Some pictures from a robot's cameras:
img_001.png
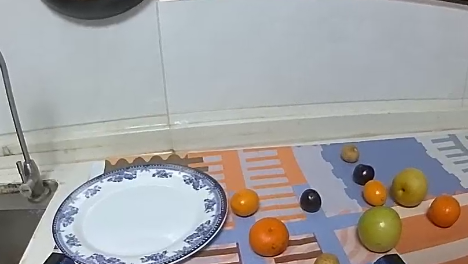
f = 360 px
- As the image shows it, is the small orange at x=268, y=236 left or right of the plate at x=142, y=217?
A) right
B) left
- A
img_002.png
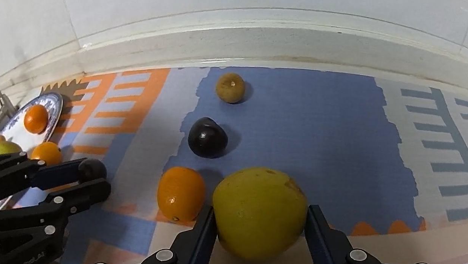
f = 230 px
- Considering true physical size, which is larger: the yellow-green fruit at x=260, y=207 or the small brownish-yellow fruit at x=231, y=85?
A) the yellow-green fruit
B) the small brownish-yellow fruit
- A
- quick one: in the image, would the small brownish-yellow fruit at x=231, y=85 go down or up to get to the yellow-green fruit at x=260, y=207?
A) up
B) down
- B
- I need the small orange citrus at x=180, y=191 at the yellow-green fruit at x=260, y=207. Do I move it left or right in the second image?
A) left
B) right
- B
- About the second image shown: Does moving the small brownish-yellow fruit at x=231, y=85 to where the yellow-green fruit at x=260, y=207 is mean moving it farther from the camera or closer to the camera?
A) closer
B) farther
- A
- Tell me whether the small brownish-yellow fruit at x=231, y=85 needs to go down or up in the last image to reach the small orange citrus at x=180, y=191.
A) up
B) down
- B
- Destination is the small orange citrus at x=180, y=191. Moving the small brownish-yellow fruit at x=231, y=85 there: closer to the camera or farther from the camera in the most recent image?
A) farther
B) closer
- B
